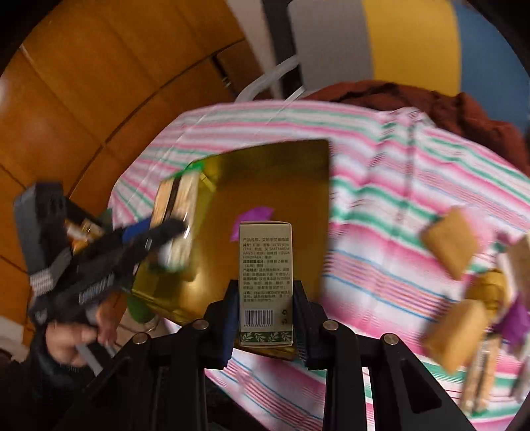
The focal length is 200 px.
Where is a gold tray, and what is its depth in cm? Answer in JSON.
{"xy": [286, 177], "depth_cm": 30.9}
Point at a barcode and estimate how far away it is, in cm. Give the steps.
Location: (254, 318)
Edge pixels: (244, 318), (272, 318)
Apparent size = 272 - 244 = 28 px
Actual size ≈ 1.5 cm
Distance from the camera = focal length * actual size / apparent size = 200 * 1.5 / 28 = 10.7 cm
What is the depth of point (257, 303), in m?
0.10
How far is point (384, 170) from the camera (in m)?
0.24
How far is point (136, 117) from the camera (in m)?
0.70
